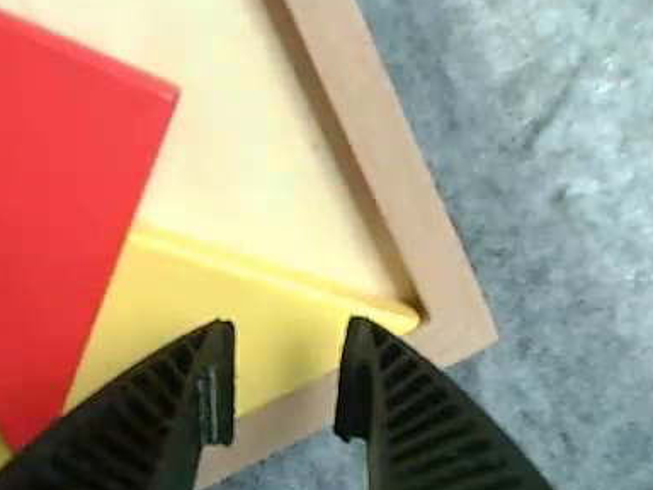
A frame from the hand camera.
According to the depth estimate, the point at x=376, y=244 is 141 mm from the camera.
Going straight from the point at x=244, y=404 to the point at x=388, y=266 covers 36 mm.
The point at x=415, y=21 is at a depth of 131 mm.
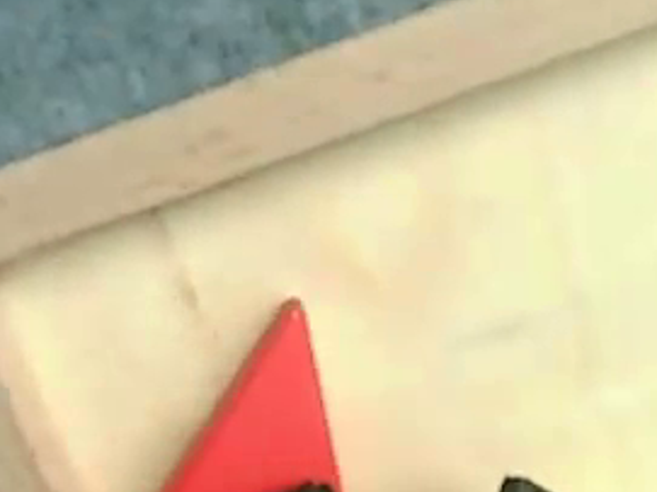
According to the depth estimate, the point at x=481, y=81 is 117 mm from the camera.
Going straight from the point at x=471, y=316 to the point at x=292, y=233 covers 23 mm.
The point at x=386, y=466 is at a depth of 129 mm.
